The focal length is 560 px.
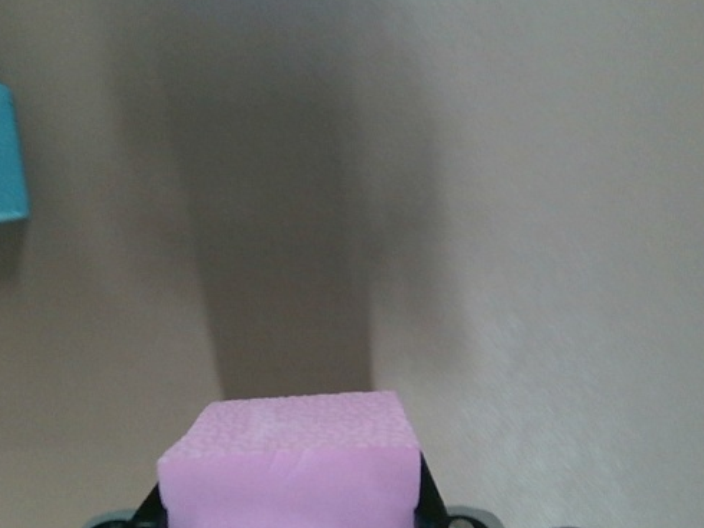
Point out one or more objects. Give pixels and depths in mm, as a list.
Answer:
- pink block [289,485]: 119 mm

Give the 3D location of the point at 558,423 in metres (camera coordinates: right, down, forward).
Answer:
(0.083, 0.065, 0.224)

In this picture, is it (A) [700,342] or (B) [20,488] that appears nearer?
(A) [700,342]

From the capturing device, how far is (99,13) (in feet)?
0.80

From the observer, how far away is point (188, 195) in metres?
0.24

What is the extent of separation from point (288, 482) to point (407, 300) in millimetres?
121

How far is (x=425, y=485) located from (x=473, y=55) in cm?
16.8

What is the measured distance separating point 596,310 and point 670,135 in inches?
2.88

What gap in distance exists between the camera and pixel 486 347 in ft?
0.74

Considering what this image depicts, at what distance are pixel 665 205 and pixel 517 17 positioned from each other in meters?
0.09

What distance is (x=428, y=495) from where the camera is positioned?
0.421 ft

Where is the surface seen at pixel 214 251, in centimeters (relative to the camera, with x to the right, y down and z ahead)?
(-5.9, -0.5, 23.9)

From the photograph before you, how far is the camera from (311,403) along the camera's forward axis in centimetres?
16.4

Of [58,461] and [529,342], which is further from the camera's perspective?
[58,461]

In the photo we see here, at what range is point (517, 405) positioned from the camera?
0.23 metres

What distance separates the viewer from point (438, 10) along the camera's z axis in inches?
8.90

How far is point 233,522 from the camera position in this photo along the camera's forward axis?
0.12 metres
